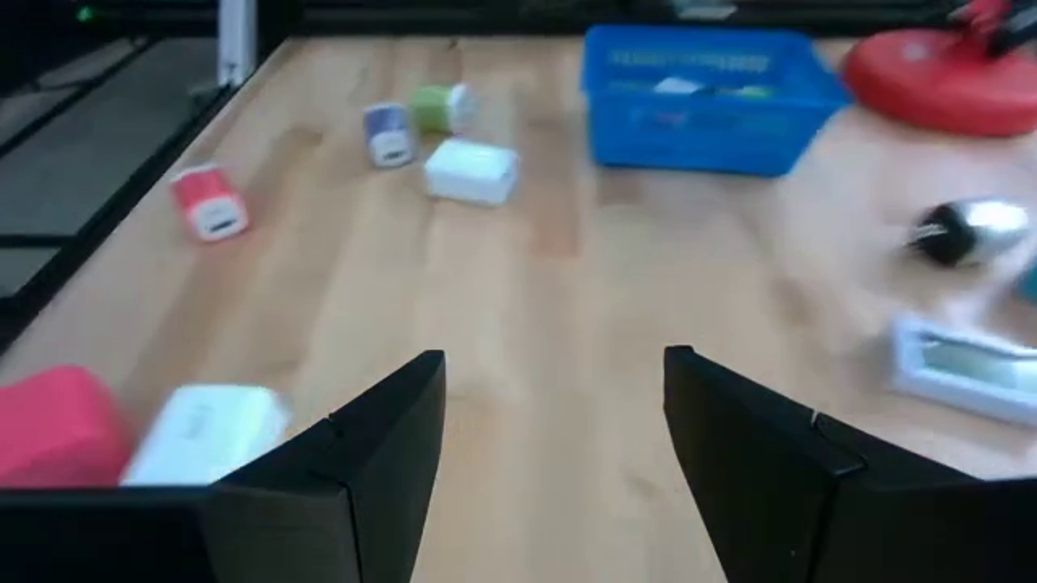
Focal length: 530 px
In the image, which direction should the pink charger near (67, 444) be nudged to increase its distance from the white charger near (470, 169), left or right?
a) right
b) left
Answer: b
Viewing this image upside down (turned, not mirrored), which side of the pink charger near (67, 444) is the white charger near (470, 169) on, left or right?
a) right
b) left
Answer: b
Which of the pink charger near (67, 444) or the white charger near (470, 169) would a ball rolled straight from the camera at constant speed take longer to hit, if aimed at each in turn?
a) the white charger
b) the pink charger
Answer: a
